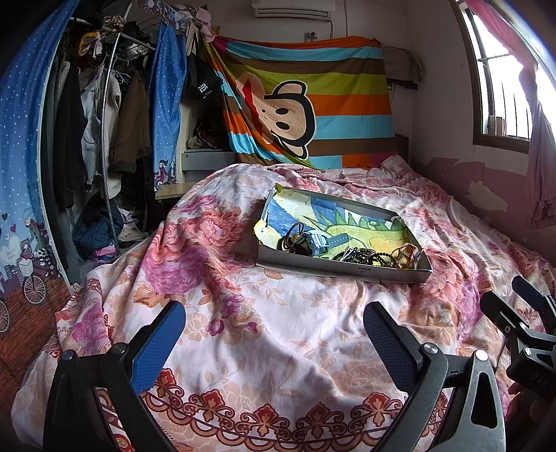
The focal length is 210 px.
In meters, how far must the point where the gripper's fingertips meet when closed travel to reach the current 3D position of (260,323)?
0.103

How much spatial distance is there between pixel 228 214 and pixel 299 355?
361 millimetres

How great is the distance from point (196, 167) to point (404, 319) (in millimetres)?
1467

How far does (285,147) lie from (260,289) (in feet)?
4.709

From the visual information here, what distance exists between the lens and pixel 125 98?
629mm

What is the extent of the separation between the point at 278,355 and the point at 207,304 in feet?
0.359

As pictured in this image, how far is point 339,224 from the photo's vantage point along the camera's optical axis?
0.486 metres

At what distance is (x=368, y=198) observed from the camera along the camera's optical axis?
89.6 centimetres

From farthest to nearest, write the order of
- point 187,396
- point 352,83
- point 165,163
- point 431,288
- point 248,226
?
1. point 352,83
2. point 165,163
3. point 248,226
4. point 431,288
5. point 187,396

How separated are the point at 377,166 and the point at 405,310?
159.2 centimetres

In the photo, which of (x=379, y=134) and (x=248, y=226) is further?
(x=379, y=134)

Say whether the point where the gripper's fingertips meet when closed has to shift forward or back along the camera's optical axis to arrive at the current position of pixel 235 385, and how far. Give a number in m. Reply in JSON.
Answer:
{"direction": "forward", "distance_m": 0.035}

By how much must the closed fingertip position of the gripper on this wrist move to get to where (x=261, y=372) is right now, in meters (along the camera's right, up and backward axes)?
(-0.012, -0.090, -0.047)

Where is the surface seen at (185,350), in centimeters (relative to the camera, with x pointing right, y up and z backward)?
(-9.4, -11.3, -19.0)

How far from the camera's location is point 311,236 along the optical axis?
328mm

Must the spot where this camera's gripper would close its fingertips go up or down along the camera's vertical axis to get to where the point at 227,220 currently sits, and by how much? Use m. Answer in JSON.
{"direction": "up", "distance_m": 0.081}

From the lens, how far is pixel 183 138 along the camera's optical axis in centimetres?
129.3

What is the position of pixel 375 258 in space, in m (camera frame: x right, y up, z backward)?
(0.201, -0.032, -0.392)

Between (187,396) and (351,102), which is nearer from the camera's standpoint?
(187,396)

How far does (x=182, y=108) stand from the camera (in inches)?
45.47

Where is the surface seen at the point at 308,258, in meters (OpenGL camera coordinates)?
(0.053, -0.025, -0.332)

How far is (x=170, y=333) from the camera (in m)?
0.088

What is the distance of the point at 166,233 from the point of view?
0.403 m

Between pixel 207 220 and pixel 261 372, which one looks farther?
pixel 207 220

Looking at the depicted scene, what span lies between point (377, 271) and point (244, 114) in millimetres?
1420

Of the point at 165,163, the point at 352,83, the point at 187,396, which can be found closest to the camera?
the point at 187,396

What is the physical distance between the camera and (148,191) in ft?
3.259
